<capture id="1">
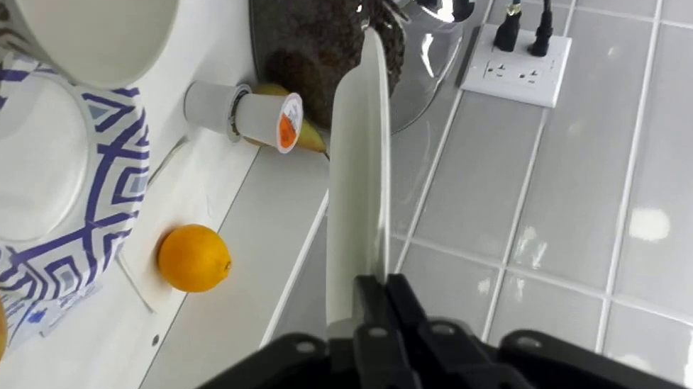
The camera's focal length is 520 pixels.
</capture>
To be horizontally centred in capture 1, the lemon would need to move right.
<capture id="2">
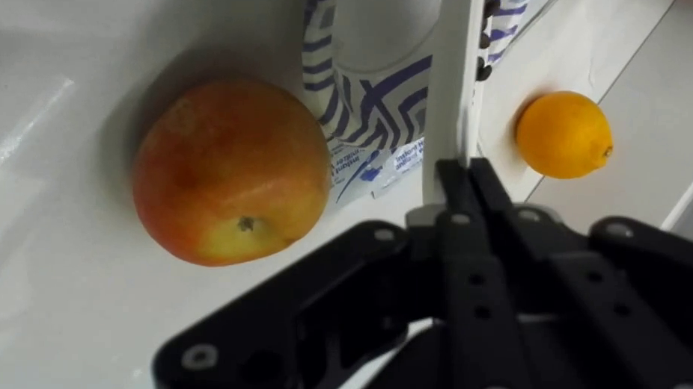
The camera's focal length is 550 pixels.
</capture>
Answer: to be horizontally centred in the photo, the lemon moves left.
